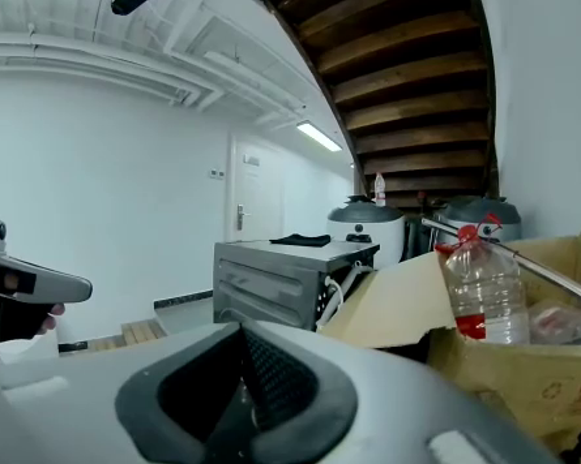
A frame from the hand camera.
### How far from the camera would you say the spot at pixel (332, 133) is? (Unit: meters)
around 3.555 m

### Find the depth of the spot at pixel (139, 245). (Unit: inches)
around 59.4 in

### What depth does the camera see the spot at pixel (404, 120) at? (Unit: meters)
around 1.473 m

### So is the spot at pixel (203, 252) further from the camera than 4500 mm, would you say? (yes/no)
no

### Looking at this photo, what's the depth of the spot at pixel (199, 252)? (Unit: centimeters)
around 206.3 cm

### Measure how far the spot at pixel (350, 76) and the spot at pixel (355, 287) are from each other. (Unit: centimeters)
around 161.2 cm

